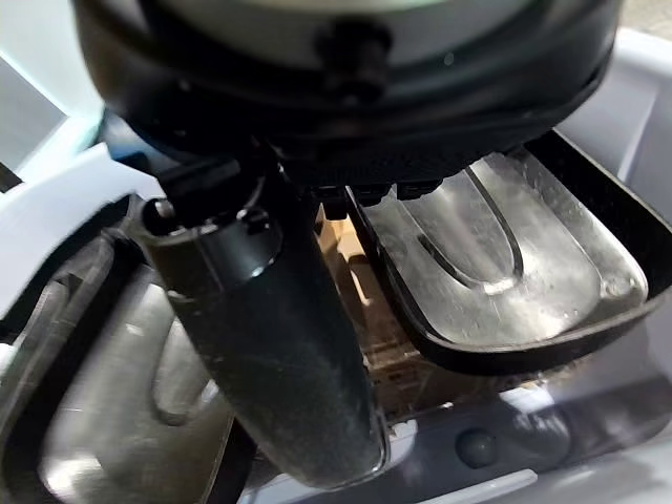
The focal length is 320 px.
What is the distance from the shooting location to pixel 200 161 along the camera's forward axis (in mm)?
57

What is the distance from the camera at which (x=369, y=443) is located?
8.3 centimetres

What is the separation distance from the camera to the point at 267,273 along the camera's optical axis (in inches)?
2.34

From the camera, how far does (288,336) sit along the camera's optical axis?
64 millimetres

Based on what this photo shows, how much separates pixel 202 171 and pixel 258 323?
0.099 ft

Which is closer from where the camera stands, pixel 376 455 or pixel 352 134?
pixel 352 134

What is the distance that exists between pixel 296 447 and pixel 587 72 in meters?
0.094

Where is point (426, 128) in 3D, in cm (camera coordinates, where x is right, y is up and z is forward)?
(1.6, 2.3, 5.4)

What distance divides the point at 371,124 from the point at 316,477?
8.4 centimetres

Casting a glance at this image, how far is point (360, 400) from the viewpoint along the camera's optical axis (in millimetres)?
79

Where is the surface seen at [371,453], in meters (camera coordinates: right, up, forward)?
(0.009, -0.051, 0.084)

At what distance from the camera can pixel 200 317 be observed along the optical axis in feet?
0.198

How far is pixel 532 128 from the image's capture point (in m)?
0.058

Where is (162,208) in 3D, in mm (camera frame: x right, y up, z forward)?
(-32, 10, 59)

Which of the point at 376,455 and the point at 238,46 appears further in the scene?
the point at 376,455

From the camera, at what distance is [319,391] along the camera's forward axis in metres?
0.071

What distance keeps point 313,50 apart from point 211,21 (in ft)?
0.048

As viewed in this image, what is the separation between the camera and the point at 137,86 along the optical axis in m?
0.050

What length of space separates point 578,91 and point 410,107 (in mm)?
29

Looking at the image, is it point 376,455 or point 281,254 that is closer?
point 281,254
